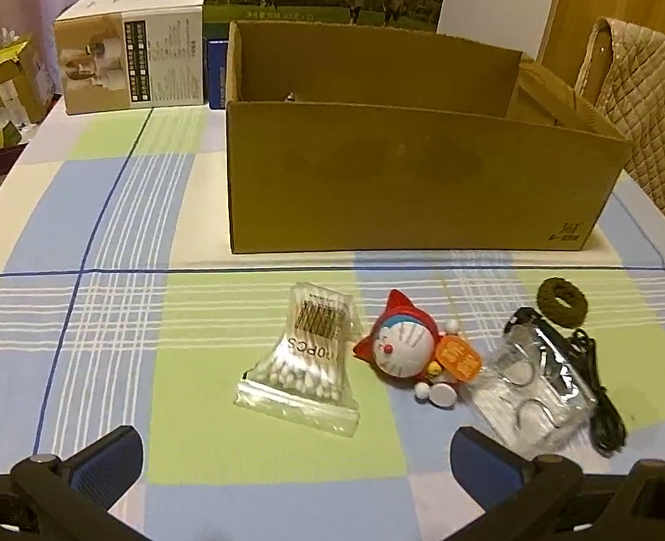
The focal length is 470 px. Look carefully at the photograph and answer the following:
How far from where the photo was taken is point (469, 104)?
0.525 meters

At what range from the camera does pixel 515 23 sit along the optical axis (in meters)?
0.798

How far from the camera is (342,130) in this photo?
0.986ft

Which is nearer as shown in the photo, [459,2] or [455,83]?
[455,83]

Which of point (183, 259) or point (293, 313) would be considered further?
point (183, 259)

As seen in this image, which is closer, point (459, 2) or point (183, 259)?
point (183, 259)

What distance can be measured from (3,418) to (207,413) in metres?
0.136

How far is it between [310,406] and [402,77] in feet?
1.246

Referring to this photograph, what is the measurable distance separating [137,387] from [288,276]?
14.0 centimetres

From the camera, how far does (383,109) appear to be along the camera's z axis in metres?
0.293

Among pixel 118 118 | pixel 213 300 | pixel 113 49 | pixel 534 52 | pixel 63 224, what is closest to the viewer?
pixel 213 300

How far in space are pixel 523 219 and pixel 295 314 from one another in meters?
0.220

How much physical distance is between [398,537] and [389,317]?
0.129 m

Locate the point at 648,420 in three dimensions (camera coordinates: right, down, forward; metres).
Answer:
(0.245, 0.107, 0.290)

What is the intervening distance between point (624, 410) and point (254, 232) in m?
0.314

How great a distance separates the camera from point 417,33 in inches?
18.01

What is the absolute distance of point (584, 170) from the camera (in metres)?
0.354

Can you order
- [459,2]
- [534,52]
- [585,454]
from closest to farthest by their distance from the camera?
[585,454]
[534,52]
[459,2]

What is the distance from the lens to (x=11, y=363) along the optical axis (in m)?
0.265

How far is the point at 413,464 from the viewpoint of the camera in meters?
0.255

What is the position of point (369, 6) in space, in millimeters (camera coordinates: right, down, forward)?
(47, -301, 479)

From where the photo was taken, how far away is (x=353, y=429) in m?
0.268

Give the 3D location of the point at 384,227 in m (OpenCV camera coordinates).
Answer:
(0.041, -0.034, 0.369)
